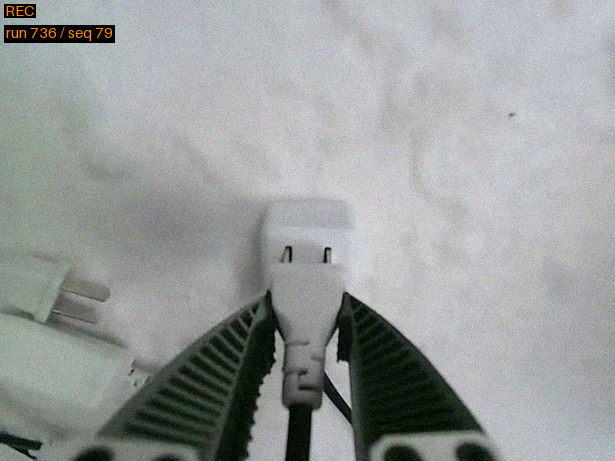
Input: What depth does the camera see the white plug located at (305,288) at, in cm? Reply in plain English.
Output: The white plug located at (305,288) appears at a camera distance of 12.2 centimeters.
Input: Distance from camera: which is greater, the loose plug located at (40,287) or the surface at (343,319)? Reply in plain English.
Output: In this photo, of the loose plug located at (40,287) and the surface at (343,319), the more distant one is the loose plug located at (40,287).
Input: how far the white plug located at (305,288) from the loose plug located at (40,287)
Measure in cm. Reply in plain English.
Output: The Euclidean distance from the white plug located at (305,288) to the loose plug located at (40,287) measures 8.7 centimeters.
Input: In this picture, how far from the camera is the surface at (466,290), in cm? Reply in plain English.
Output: Along the camera's viewing axis, the surface at (466,290) is 15.9 centimeters out.
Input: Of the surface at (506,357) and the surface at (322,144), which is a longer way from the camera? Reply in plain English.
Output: For the surface at (506,357) versus the surface at (322,144), the deeper object is the surface at (506,357).
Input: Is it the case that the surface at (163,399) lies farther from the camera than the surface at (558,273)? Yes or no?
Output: No
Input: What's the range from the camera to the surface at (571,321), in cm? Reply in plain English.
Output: The scene depth at the surface at (571,321) is 16.3 centimeters.
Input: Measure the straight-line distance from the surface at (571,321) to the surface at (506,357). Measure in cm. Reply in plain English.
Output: The distance from the surface at (571,321) to the surface at (506,357) is 2.7 centimeters.
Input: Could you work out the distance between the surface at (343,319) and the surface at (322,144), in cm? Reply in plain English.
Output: Straight-line distance, the surface at (343,319) to the surface at (322,144): 5.8 centimeters.
